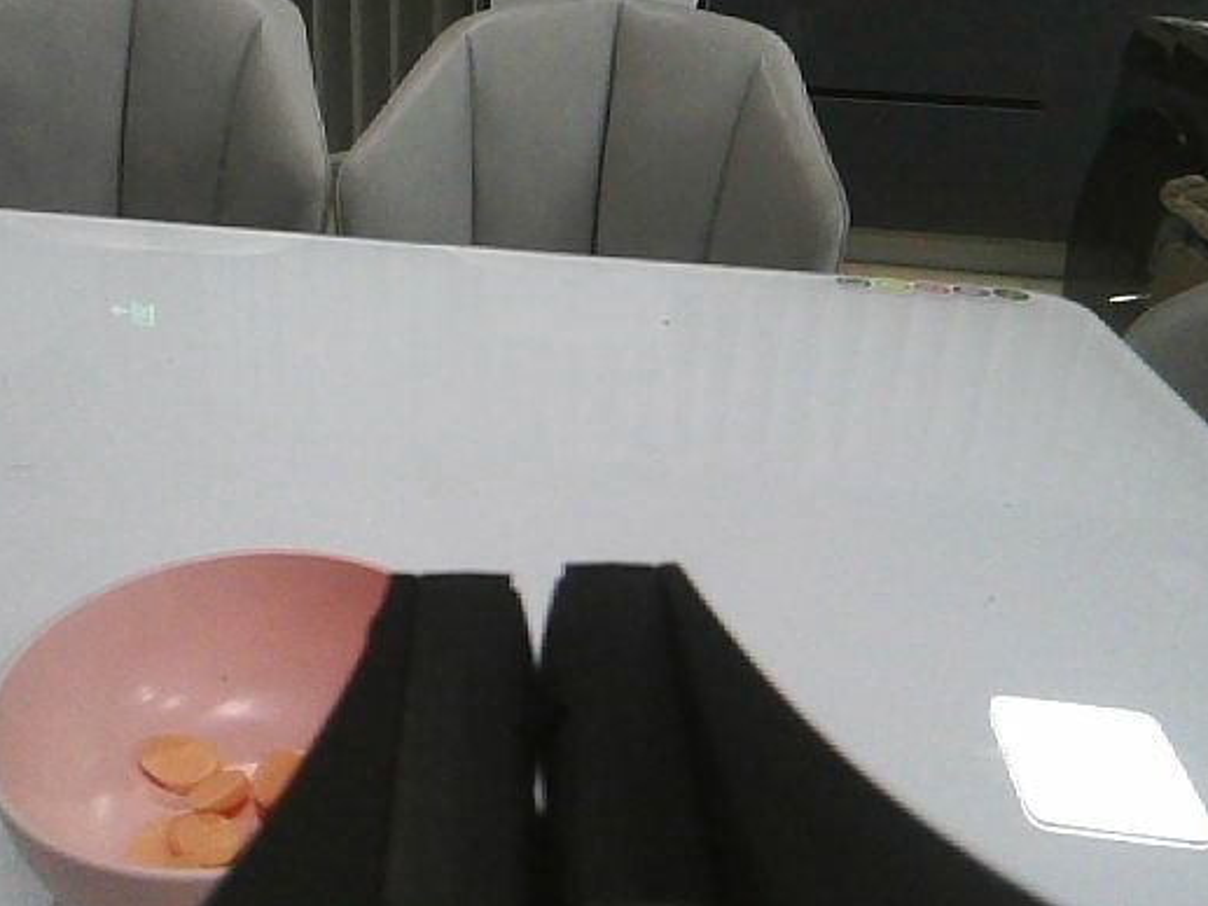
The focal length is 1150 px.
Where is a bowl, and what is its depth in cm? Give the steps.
Pixel: (232, 650)
Endpoints: (50, 621), (257, 759)
Size in the image = sqrt((257 - 50)^2 + (759 - 621)^2) = 249 px
Actual size: about 7.8 cm
Distance from the camera = focal length * actual size / size in the image = 1150 * 7.8 / 249 = 36.0 cm
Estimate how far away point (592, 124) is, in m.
1.156
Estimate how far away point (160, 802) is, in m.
0.345
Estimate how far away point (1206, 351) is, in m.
0.710
